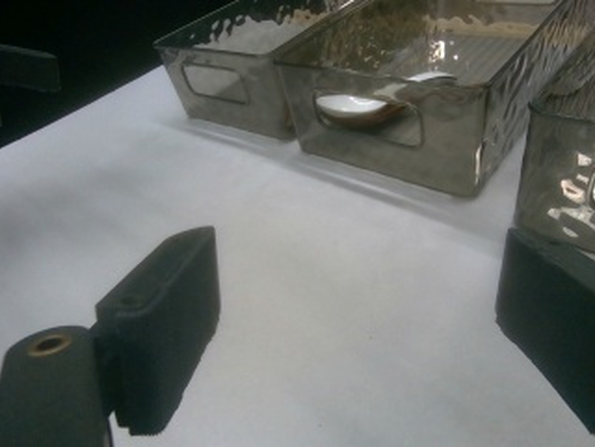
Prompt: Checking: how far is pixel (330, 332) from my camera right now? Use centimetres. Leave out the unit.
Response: 20.8

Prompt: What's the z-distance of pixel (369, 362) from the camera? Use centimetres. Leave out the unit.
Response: 19.1

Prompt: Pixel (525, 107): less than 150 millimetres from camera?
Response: no

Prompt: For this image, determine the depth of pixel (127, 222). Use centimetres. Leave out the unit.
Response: 31.9

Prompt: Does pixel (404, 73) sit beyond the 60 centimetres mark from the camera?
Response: no

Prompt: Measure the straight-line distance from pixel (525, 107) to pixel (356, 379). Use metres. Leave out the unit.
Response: 0.209

